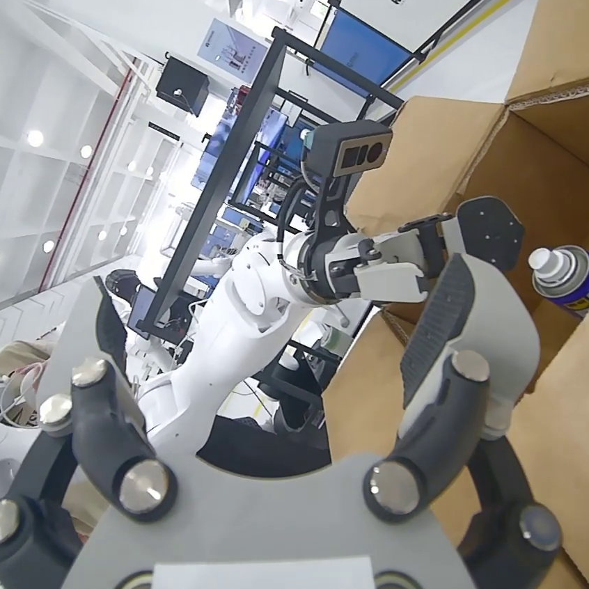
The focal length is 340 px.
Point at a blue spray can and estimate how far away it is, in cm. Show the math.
Position in the image: (574, 280)
Edge pixels: (548, 301), (583, 249)
Span in the image = √((583 − 548)² + (301 − 249)²) = 63 px
True span ≈ 4.5 cm
Depth = focal length × true span / span in the image = 340 × 4.5 / 63 = 24.3 cm
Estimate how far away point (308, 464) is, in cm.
88.2
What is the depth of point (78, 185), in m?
4.850
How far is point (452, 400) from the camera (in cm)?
6.8
